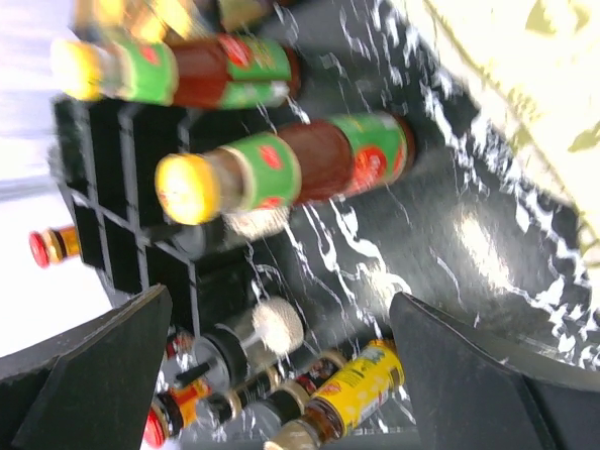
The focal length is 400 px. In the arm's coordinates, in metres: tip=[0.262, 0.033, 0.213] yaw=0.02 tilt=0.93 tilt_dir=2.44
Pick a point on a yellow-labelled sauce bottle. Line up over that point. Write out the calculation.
Yellow-labelled sauce bottle: pixel (359, 388)
Going straight down, the gripper lands at: (475, 212)
Gap right in the image ≈ -0.044 m
Gap up in the image ≈ -0.136 m
Image right, in the arm's axes = (cos(yaw), sin(yaw)) = (cos(0.02), sin(0.02)) = (1.000, 0.020)
Image up, in the arm's axes = (-sin(yaw), cos(yaw)) = (-0.020, 1.000)
Move = gap right × image right + gap up × image up = -0.044 × (1.000, 0.020) + (-0.136) × (-0.020, 1.000) = (-0.041, -0.137) m
Target = tip + move = (0.262, 0.033) + (-0.041, -0.137) = (0.221, -0.104) m
Distance to move = √((-0.041)² + (-0.137)²) = 0.143 m
Lined up before the move (within 0.02 m)? 0.143 ≥ 0.02, so no
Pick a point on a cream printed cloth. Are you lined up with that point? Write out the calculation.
Cream printed cloth: pixel (524, 55)
Going straight down, the gripper lands at: (475, 212)
Gap right in the image ≈ 0.030 m
Gap up in the image ≈ 0.094 m
Image right, in the arm's axes = (cos(yaw), sin(yaw)) = (cos(0.02), sin(0.02)) = (1.000, 0.020)
Image up, in the arm's axes = (-sin(yaw), cos(yaw)) = (-0.020, 1.000)
Move = gap right × image right + gap up × image up = 0.030 × (1.000, 0.020) + 0.094 × (-0.020, 1.000) = (0.028, 0.095) m
Target = tip + move = (0.262, 0.033) + (0.028, 0.095) = (0.290, 0.128) m
Distance to move = √(0.028² + 0.095²) = 0.099 m
Lined up (within 0.02 m)? 0.099 ≥ 0.02, so no
